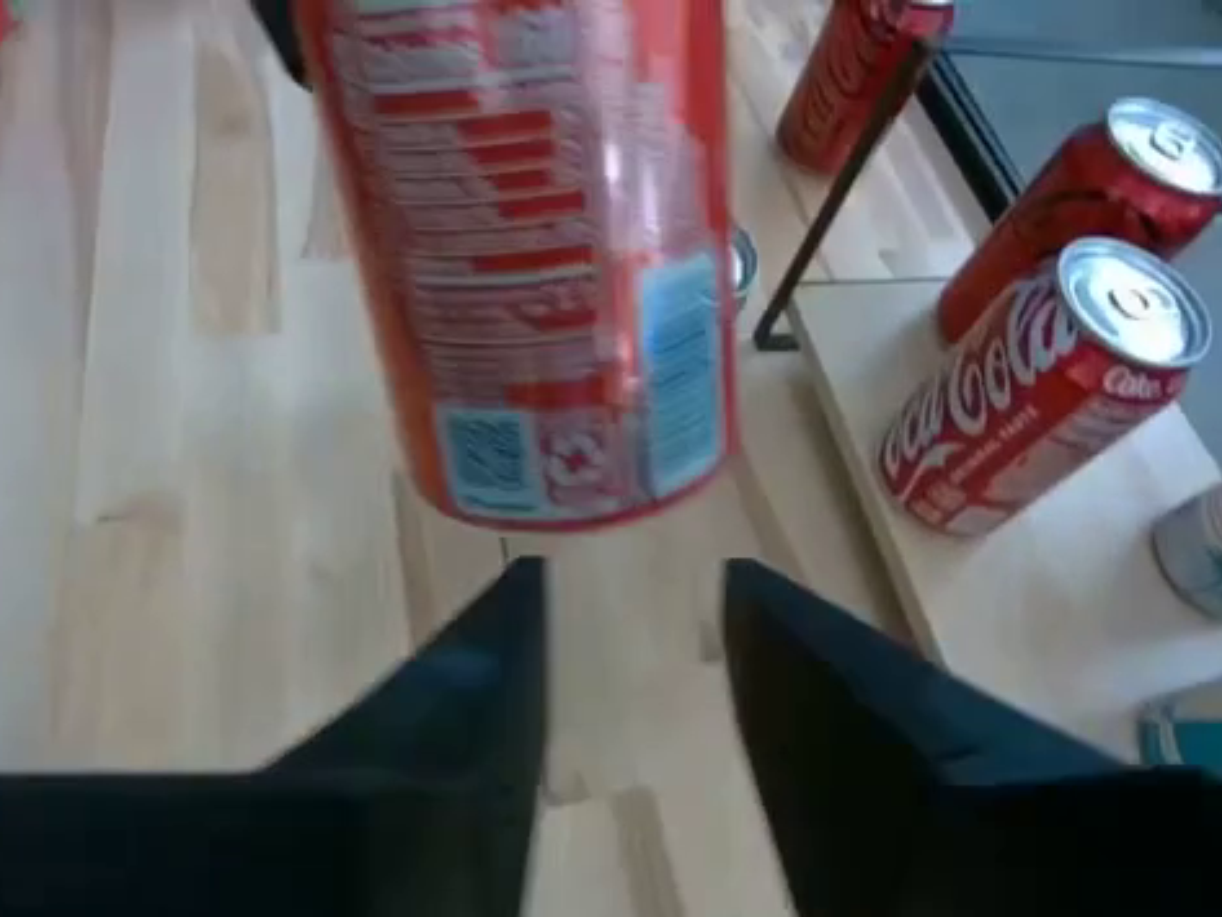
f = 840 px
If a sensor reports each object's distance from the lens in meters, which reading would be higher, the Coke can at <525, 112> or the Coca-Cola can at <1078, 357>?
The Coca-Cola can.

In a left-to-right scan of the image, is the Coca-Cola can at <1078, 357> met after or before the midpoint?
After.

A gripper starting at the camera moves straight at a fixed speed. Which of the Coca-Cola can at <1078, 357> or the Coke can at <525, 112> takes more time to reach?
The Coca-Cola can.

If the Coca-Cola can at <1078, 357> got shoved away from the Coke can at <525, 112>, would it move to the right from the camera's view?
Yes.

